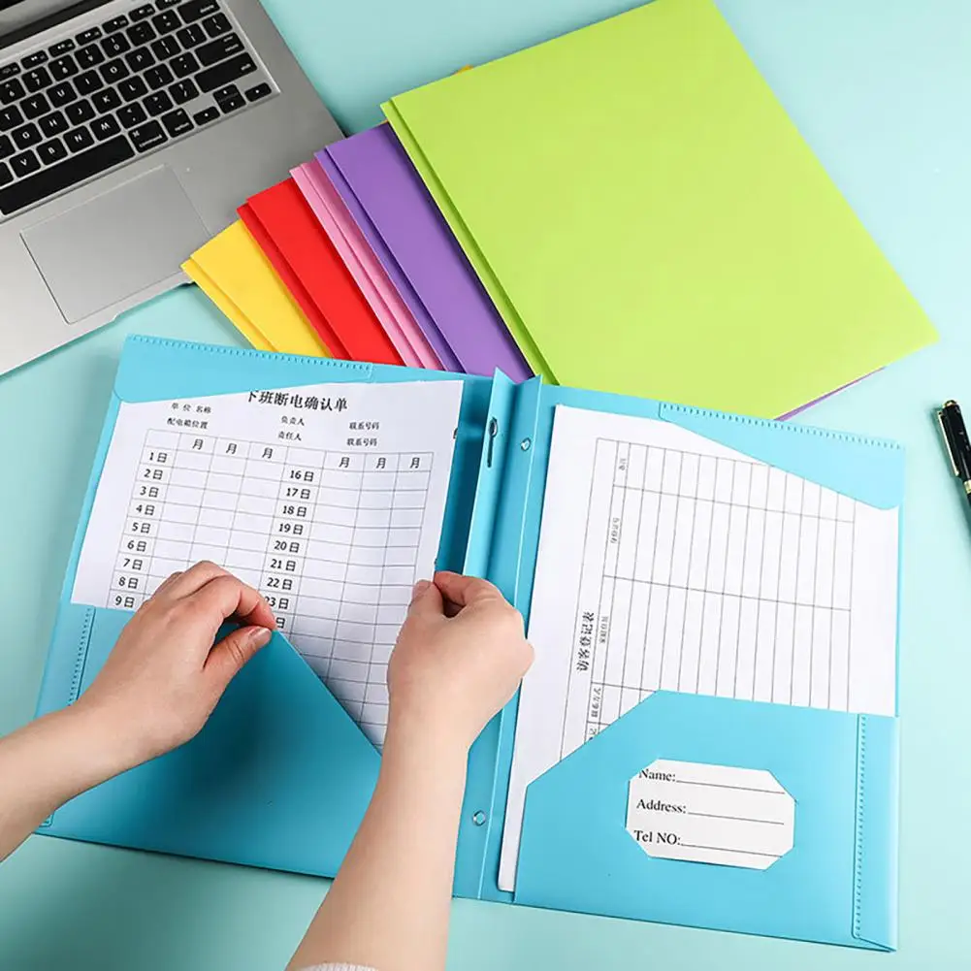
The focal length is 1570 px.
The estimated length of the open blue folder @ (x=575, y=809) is 46.4cm.
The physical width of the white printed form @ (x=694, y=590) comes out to 21.0cm.
